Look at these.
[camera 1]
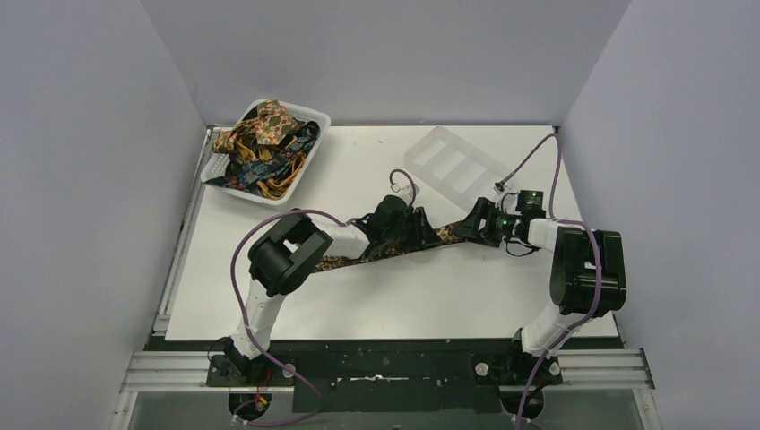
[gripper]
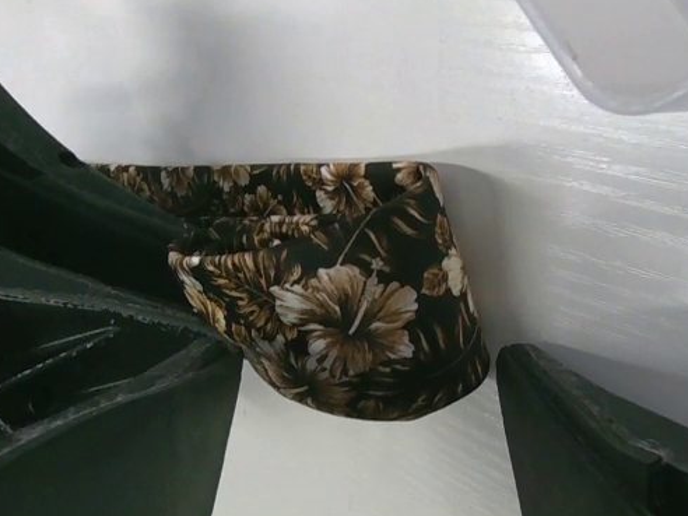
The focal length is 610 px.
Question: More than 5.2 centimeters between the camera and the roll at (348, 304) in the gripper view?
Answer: yes

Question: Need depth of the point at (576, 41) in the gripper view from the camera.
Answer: 6.7 centimeters

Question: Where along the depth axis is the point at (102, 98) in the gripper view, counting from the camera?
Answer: 30.6 centimeters

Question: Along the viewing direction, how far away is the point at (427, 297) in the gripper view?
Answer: 13.2 centimeters

